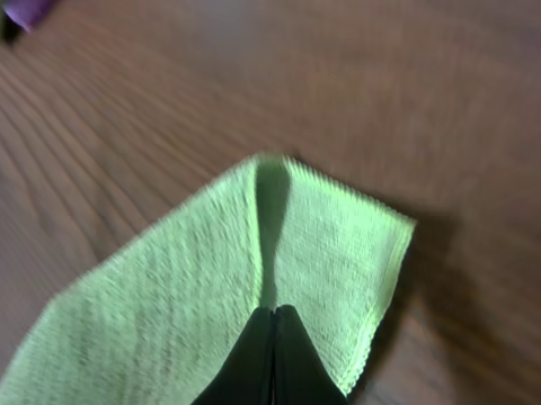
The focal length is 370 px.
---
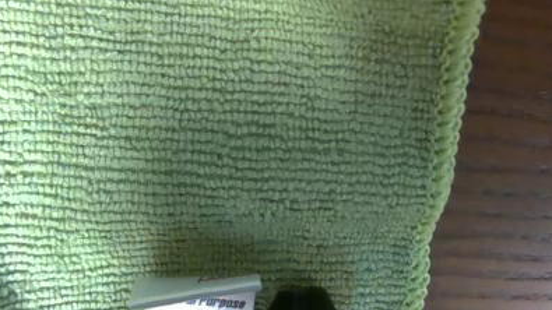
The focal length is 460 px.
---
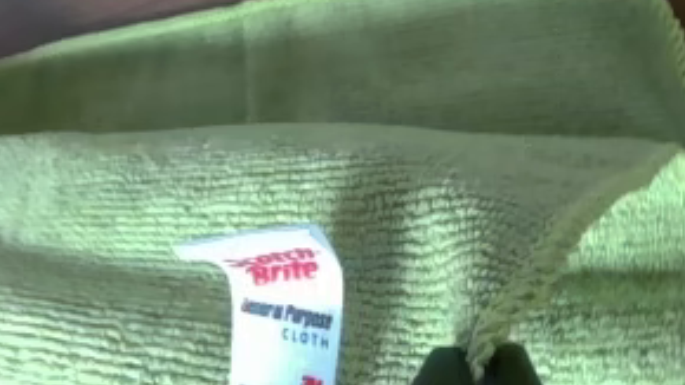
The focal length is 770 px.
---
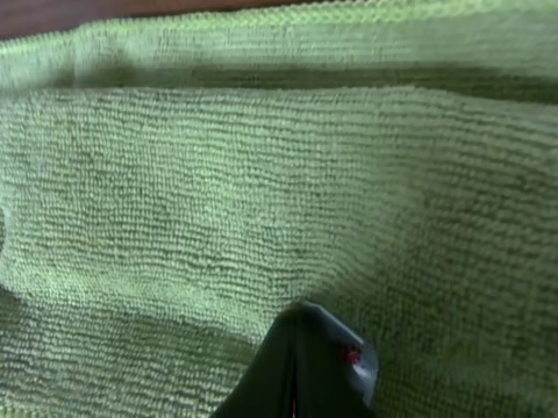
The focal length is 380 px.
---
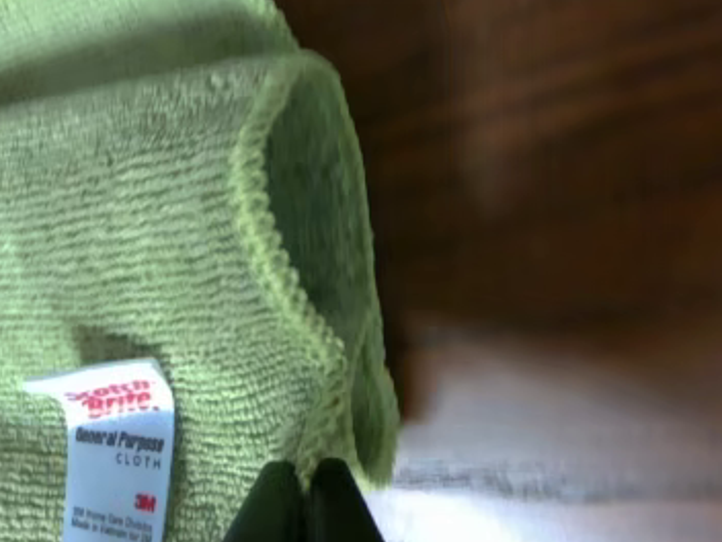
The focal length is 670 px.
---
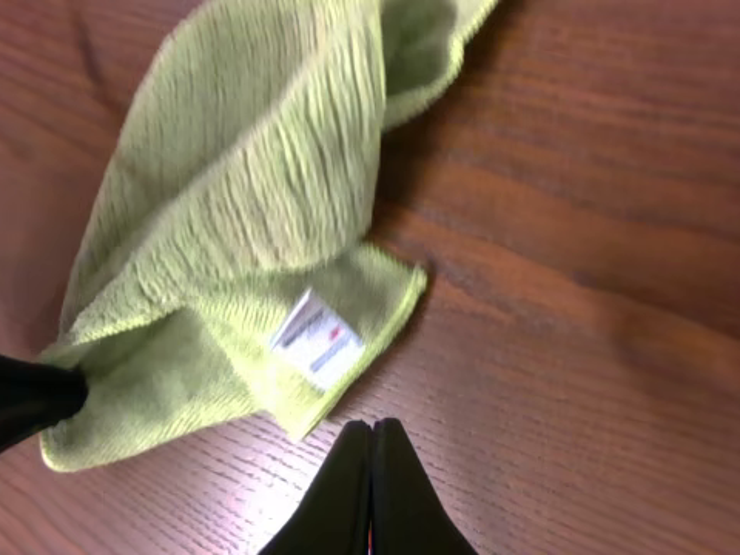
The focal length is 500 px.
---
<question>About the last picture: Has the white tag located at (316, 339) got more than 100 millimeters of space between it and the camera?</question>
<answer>Yes.</answer>
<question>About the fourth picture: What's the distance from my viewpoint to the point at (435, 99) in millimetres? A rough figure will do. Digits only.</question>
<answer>80</answer>
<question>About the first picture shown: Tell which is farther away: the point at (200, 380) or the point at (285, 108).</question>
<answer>point at (285, 108)</answer>
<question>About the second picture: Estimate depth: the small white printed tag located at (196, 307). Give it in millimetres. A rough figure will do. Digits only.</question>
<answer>87</answer>
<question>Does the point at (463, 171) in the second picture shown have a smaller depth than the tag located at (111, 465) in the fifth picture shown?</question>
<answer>Yes.</answer>
